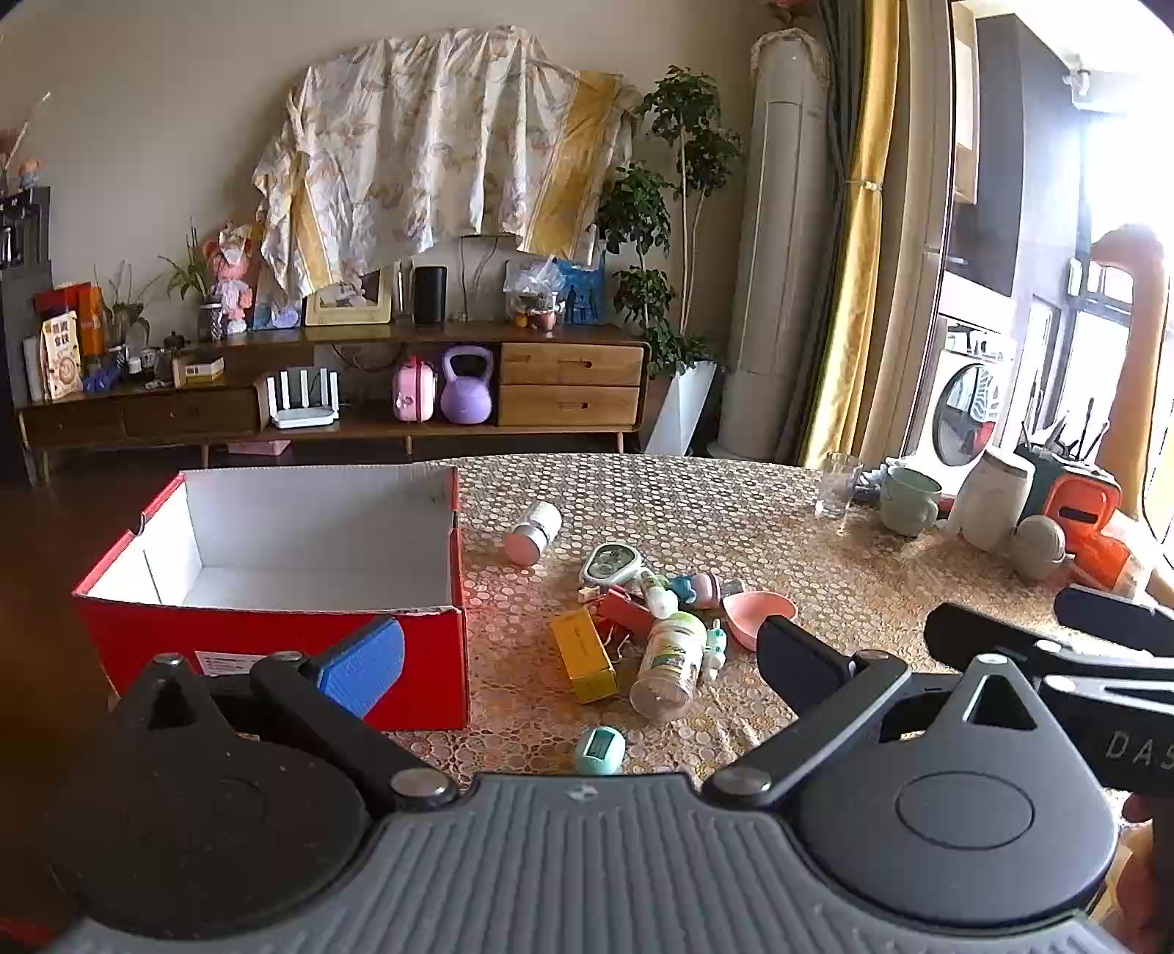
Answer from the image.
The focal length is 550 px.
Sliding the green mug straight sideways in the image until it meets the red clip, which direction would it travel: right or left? left
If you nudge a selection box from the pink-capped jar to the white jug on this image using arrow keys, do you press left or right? right
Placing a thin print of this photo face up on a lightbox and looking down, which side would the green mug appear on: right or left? right
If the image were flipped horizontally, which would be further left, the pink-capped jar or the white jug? the white jug
